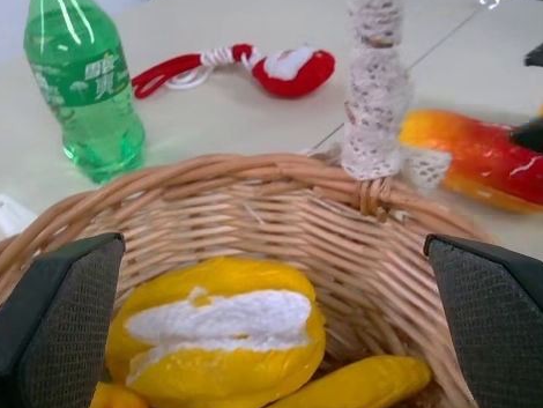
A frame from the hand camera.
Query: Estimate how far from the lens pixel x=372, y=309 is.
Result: Its depth is about 192 millimetres.
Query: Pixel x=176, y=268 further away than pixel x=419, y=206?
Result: yes
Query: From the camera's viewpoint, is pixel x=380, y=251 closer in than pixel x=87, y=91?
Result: yes
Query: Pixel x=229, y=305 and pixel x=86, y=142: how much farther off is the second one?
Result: It's 126 millimetres farther away.
